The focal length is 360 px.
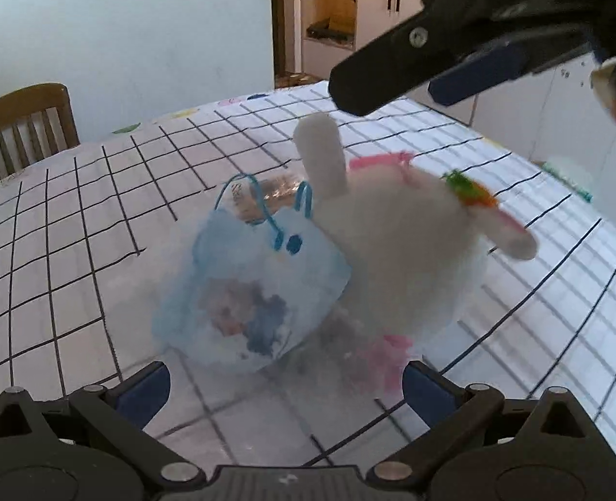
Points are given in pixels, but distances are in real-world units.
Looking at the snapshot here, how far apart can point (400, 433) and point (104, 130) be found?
46.06 inches

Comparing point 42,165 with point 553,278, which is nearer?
point 553,278

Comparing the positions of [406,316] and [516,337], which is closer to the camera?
[406,316]

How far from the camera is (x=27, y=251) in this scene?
250 millimetres

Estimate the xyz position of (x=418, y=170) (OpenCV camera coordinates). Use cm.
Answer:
(5.3, -3.9, 16.7)

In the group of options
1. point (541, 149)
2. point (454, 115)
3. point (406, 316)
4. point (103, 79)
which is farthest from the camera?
point (454, 115)

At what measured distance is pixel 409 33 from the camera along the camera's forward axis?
0.291ft

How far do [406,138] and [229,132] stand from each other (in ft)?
0.675

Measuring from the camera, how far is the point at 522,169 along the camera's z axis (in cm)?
37.3

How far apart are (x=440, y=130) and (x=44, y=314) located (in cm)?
46.7

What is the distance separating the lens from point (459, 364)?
0.188m

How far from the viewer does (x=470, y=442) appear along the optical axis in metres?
0.067

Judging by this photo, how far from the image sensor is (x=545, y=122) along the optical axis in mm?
1499

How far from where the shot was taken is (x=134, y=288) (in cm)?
22.5

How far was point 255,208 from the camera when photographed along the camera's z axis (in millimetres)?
253

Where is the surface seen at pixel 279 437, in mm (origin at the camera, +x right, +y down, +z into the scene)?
(-13, 89, 156)

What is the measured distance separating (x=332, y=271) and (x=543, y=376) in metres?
0.150

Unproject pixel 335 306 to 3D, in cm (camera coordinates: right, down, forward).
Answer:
(1.3, 2.6, 16.8)

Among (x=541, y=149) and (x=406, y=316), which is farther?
(x=541, y=149)

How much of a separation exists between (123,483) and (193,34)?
1231 mm

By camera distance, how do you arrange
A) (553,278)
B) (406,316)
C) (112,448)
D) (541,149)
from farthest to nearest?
(541,149), (553,278), (406,316), (112,448)

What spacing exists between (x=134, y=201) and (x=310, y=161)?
20.3 centimetres

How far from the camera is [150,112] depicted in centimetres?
104.8
